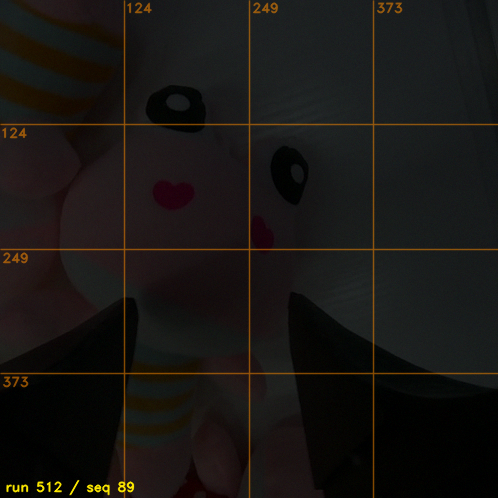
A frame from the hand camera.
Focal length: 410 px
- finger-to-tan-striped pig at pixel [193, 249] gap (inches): 0.9
